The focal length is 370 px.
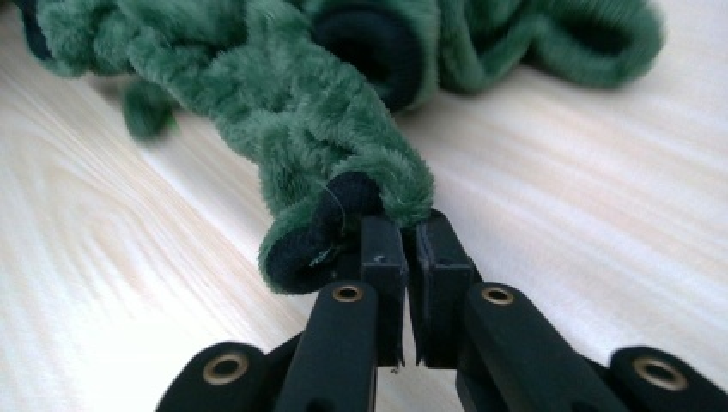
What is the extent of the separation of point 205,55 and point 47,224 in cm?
11.2

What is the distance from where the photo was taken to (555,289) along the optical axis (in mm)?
136

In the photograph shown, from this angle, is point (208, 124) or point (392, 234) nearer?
point (392, 234)

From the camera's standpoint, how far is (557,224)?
149 mm

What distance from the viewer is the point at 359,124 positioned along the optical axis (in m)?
0.10

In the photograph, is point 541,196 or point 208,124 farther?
point 208,124

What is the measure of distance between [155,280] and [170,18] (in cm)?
10.9

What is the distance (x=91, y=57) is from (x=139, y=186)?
6.4 cm

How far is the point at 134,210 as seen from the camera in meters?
0.17

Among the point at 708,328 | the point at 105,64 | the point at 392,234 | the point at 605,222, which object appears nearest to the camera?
the point at 392,234

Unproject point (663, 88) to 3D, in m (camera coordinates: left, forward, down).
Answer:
(-0.143, 0.177, -0.056)

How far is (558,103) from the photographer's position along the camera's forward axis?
17.9 centimetres

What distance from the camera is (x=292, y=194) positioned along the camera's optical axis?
0.399ft

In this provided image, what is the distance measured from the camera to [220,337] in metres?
0.14

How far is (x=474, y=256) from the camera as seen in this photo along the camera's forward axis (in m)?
0.15

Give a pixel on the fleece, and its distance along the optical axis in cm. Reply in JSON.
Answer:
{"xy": [327, 129], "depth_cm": 10.8}

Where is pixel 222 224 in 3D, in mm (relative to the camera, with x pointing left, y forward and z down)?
(63, 166, 8)

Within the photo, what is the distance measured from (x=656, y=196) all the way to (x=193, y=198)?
7.87 inches
